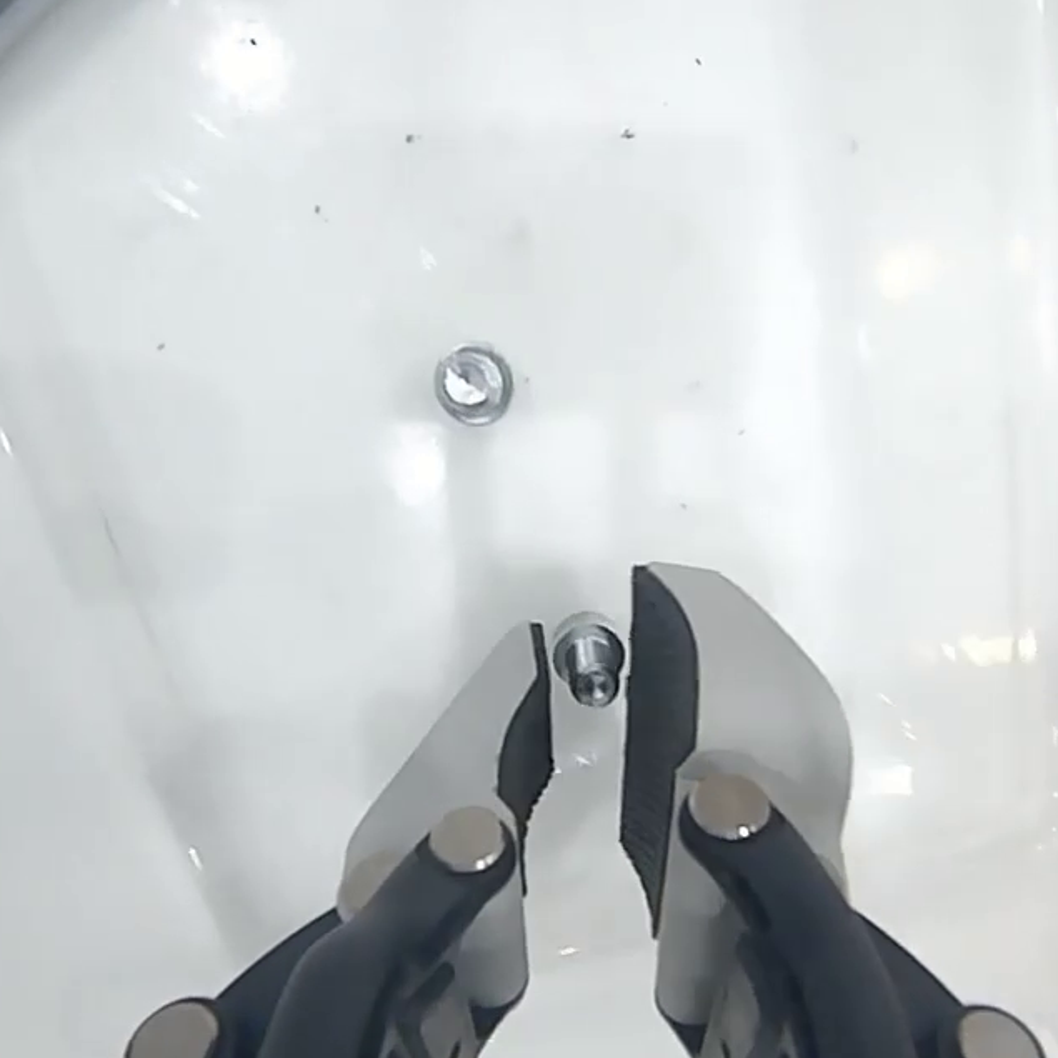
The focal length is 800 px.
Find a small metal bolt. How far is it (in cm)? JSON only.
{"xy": [587, 673], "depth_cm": 11.9}
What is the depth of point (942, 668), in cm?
16.1
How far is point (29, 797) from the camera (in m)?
0.14
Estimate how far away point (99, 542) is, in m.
0.14
